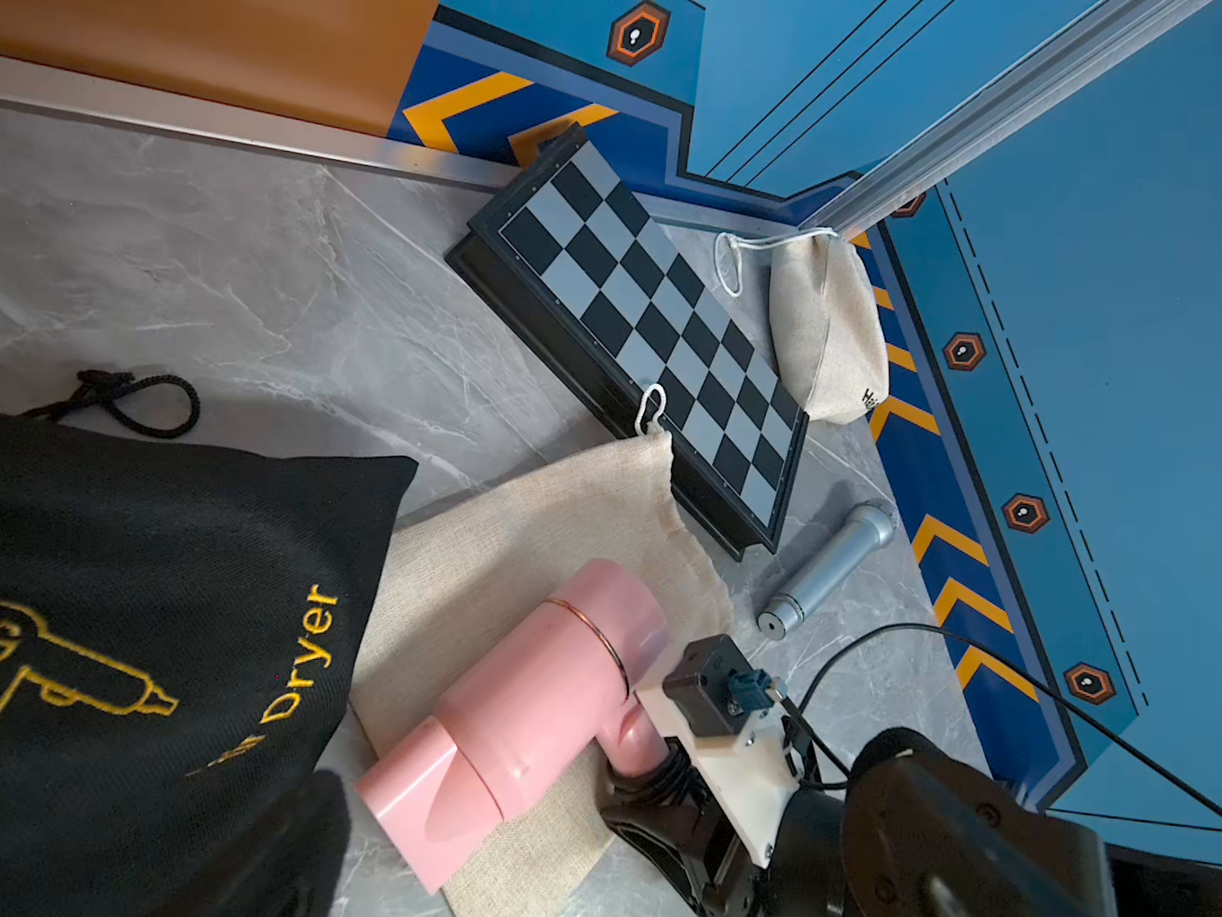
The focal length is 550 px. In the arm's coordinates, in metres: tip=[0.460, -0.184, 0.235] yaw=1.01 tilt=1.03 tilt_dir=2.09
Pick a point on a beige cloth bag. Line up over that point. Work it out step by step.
Beige cloth bag: at (474, 566)
Going straight down, the gripper lands at: (326, 752)
Error right in the picture ≈ 0.061 m
Error up in the picture ≈ 0.090 m
Picture right, in the arm's axes = (cos(yaw), sin(yaw)) = (cos(1.01), sin(1.01)) = (0.532, 0.847)
Picture up, in the arm's axes = (-sin(yaw), cos(yaw)) = (-0.847, 0.532)
Move = error right * picture right + error up * picture up = 0.061 * (0.532, 0.847) + 0.090 * (-0.847, 0.532) = (-0.044, 0.100) m
Target = tip + move = (0.460, -0.184) + (-0.044, 0.100) = (0.416, -0.084) m
Length of the move = sqrt((-0.044)^2 + 0.100^2) = 0.109 m
Lined up before moving (within 0.02 m)? 0.109 >= 0.02, so no
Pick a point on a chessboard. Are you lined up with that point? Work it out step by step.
Chessboard: at (583, 275)
Going straight down, the gripper lands at: (326, 752)
Error right in the picture ≈ 0.104 m
Error up in the picture ≈ 0.285 m
Picture right, in the arm's axes = (cos(yaw), sin(yaw)) = (cos(1.01), sin(1.01)) = (0.532, 0.847)
Picture up, in the arm's axes = (-sin(yaw), cos(yaw)) = (-0.847, 0.532)
Move = error right * picture right + error up * picture up = 0.104 * (0.532, 0.847) + 0.285 * (-0.847, 0.532) = (-0.186, 0.240) m
Target = tip + move = (0.460, -0.184) + (-0.186, 0.240) = (0.274, 0.056) m
Length of the move = sqrt((-0.186)^2 + 0.240^2) = 0.304 m
Lined up (within 0.02 m)? 0.304 >= 0.02, so no
